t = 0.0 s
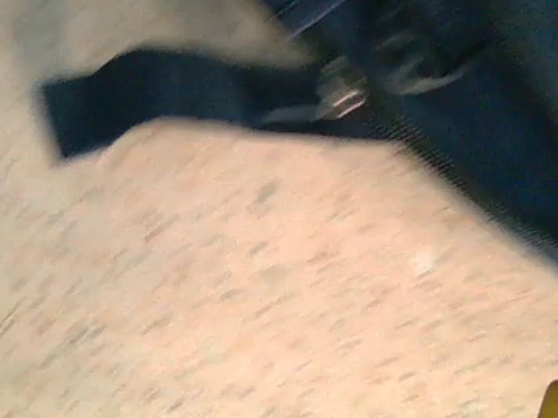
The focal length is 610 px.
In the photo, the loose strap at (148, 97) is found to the left of the gripper.
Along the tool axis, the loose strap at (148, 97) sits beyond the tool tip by four inches.
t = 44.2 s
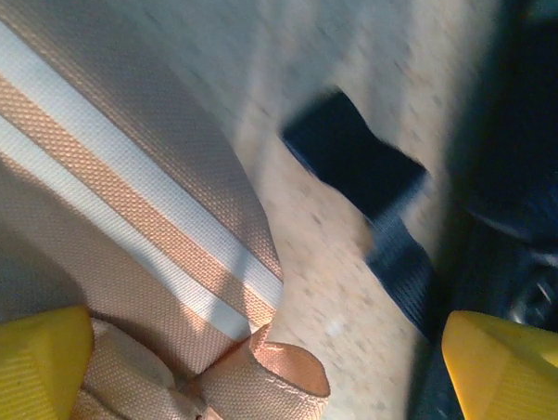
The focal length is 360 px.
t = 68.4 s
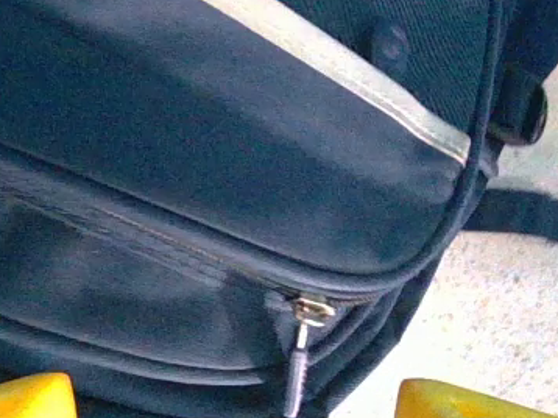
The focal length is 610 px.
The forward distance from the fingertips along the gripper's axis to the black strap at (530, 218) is nine inches.
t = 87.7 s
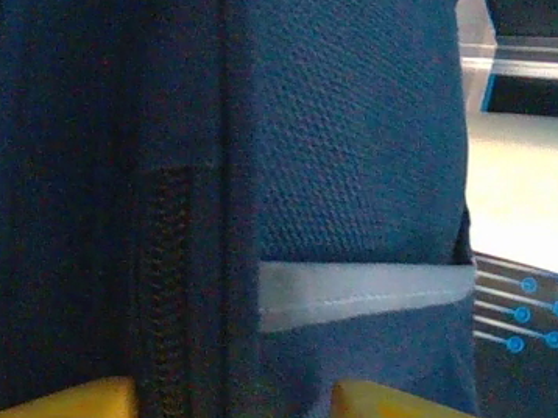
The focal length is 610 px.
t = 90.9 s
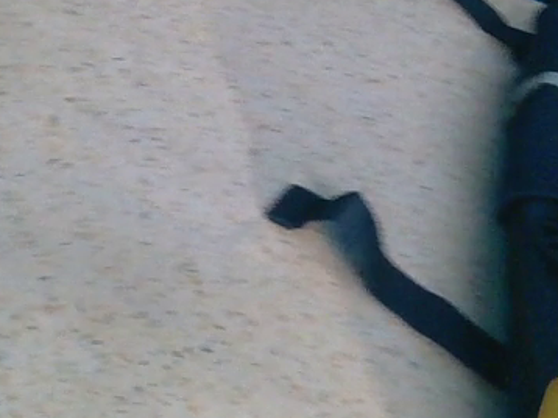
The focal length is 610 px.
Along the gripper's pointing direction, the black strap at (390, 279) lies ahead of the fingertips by seven inches.
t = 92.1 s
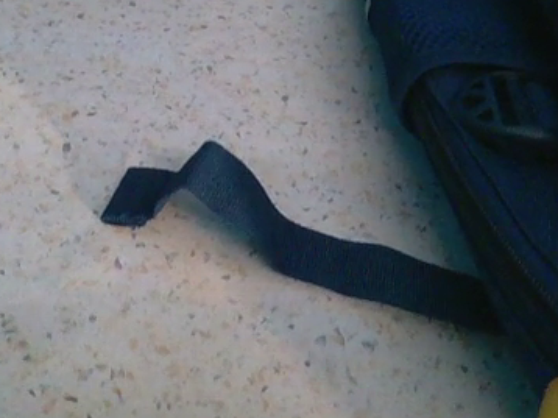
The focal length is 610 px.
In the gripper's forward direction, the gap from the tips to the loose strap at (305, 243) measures four inches.
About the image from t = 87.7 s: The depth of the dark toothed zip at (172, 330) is three inches.
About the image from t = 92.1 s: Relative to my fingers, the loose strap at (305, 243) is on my right.
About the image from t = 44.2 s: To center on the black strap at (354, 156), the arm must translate right.
